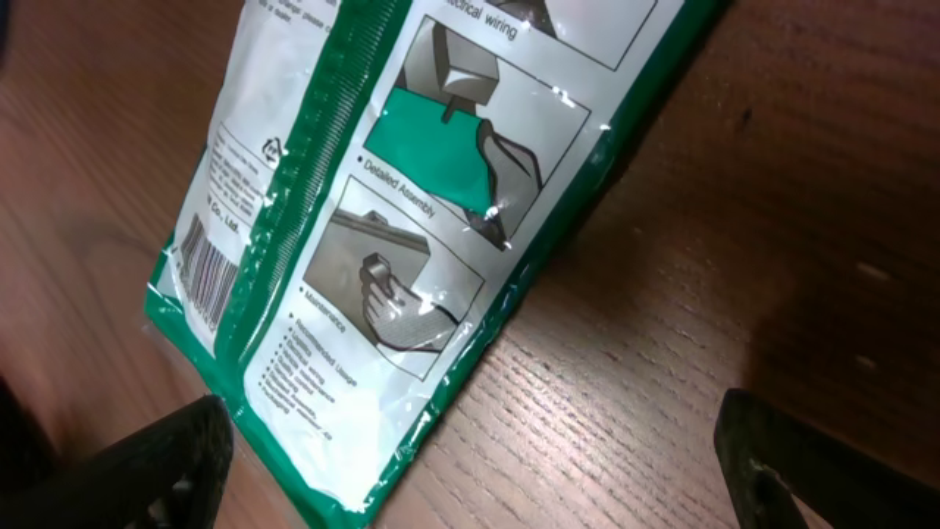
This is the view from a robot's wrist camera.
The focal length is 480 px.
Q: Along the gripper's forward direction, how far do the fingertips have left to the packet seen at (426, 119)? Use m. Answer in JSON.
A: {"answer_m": 0.056}
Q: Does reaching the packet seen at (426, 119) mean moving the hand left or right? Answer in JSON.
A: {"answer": "left"}
